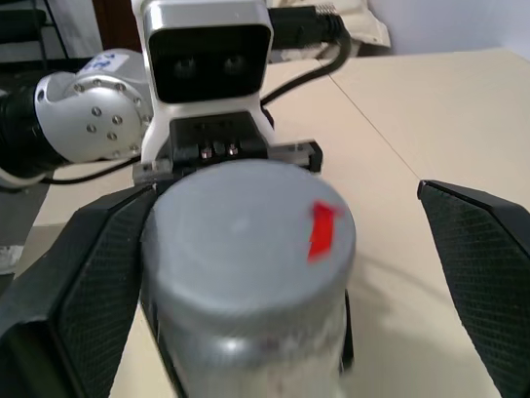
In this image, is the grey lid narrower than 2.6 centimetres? No.
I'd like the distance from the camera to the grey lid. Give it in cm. About 8.3 centimetres.
